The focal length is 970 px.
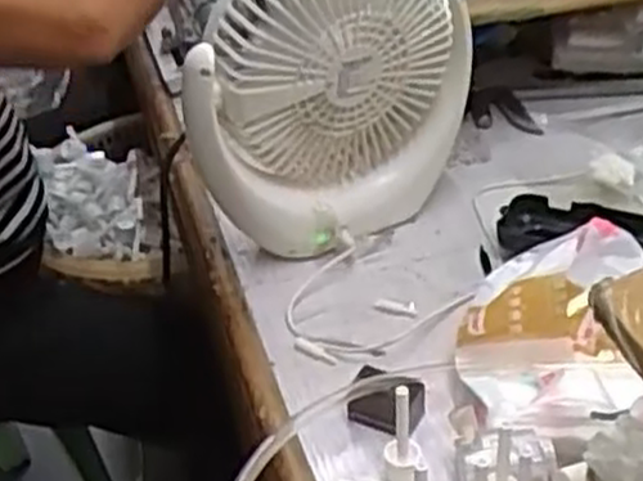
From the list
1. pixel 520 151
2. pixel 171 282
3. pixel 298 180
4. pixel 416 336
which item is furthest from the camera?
pixel 171 282

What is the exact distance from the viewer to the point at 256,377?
586mm

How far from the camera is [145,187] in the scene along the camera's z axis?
40.13 inches

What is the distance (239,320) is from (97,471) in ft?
2.382

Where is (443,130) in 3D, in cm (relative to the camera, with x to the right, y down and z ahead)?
(8.6, -7.7, 68.3)

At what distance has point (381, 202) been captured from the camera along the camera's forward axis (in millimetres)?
698

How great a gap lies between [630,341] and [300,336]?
0.836 ft

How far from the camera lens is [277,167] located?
26.29 inches

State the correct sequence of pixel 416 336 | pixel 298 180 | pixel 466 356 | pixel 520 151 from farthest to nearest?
pixel 520 151 > pixel 298 180 > pixel 416 336 > pixel 466 356

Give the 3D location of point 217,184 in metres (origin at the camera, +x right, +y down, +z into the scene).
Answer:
(-0.070, -0.038, 0.659)

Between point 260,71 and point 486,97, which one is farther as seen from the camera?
point 486,97

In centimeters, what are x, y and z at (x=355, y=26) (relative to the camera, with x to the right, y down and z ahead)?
(2.1, -13.4, 60.6)

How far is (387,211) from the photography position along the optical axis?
27.63 inches

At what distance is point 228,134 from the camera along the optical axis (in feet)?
2.098

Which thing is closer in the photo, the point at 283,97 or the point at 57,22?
the point at 283,97

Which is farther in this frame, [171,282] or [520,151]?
[171,282]

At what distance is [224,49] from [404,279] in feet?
0.643

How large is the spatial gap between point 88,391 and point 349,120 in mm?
462

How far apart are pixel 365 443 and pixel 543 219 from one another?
0.229 metres

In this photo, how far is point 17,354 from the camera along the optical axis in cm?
98.4

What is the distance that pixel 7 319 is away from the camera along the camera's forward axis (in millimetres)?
995

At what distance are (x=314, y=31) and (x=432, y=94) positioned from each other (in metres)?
0.130

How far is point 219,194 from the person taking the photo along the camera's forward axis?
663mm
